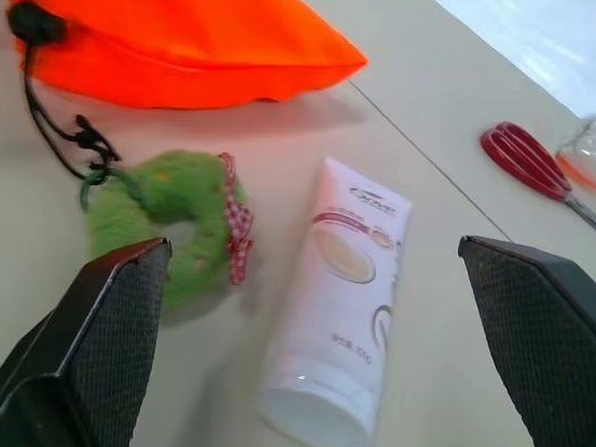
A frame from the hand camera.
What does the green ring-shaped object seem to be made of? Soft, fuzzy fabric
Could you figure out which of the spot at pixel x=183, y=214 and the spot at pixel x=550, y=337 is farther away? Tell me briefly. It's the spot at pixel x=183, y=214.
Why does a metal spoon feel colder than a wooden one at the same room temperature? Metal conducts heat away from your hand faster than wood does.
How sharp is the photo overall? The photo is fairly soft and slightly blurry, so small print is hard to read.
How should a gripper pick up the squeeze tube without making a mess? Grip it gently by its sides, without squeezing hard enough to push out the contents.
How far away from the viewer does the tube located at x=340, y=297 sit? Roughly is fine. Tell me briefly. It's about 170 mm away.
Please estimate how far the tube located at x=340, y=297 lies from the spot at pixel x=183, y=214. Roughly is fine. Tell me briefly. It comes to 74 mm.
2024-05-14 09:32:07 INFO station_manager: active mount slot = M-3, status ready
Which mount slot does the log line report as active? The active mount slot is M-3.
